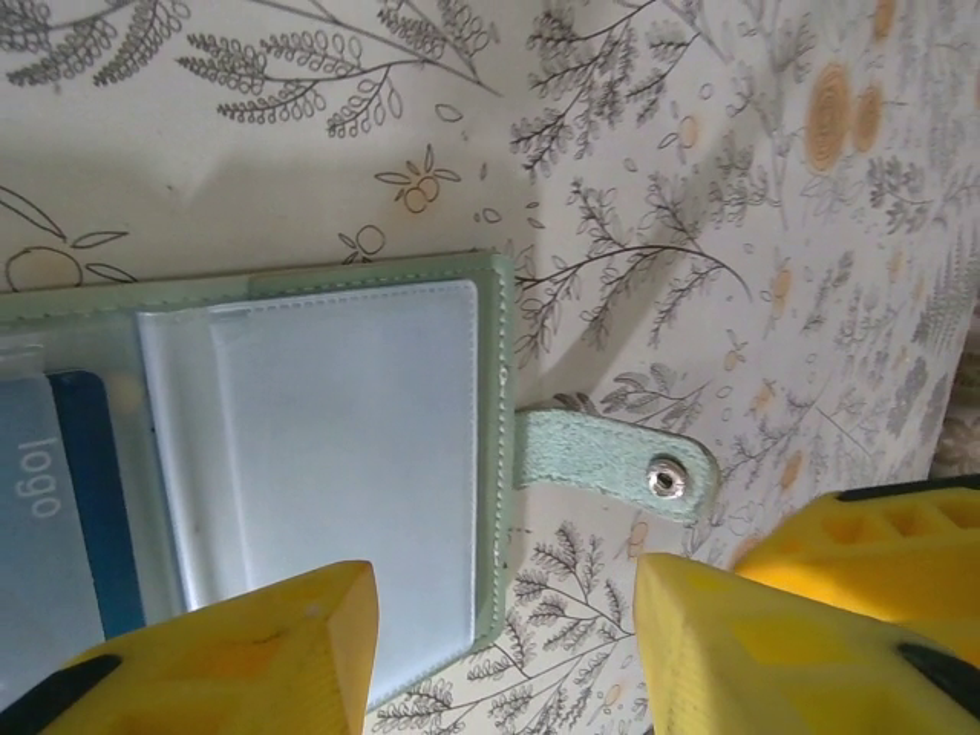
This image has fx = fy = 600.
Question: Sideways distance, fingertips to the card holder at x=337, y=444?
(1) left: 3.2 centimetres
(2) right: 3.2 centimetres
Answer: 1

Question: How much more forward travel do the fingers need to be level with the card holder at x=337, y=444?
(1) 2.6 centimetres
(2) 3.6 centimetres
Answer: 1

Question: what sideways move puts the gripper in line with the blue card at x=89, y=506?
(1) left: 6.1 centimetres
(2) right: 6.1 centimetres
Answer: 1

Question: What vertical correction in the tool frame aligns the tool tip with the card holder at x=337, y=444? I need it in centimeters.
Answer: up: 1.0 centimetres

